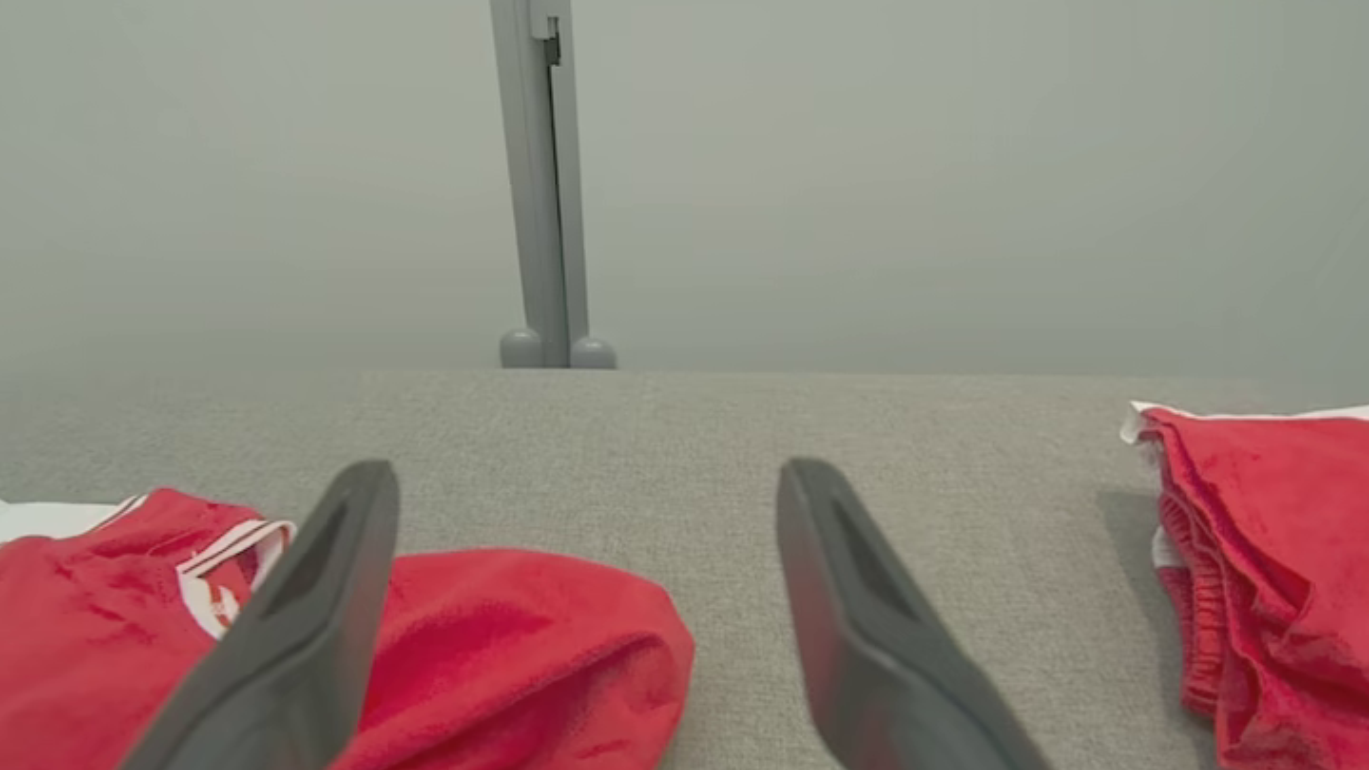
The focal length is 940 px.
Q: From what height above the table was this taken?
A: 237 mm.
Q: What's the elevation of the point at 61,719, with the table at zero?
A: 52 mm.
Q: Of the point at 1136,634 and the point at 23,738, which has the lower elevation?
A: The point at 1136,634.
